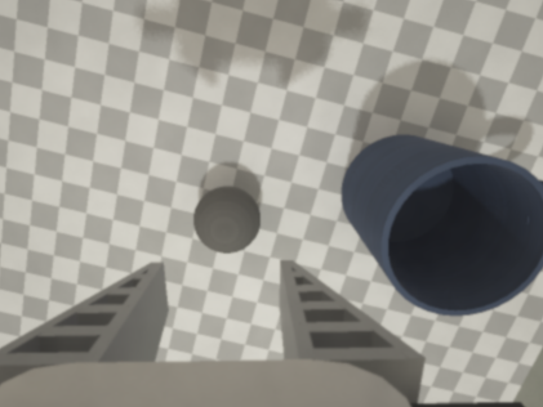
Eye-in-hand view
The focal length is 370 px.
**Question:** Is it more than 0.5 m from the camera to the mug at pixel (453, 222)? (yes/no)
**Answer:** no

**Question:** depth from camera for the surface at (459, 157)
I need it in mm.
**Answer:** 161 mm

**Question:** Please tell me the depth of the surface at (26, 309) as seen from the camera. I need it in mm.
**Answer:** 275 mm

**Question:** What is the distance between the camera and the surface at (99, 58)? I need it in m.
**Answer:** 0.23 m

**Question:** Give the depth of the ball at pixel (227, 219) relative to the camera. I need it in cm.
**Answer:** 21 cm

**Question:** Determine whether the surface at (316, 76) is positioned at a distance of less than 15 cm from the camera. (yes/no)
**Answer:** no

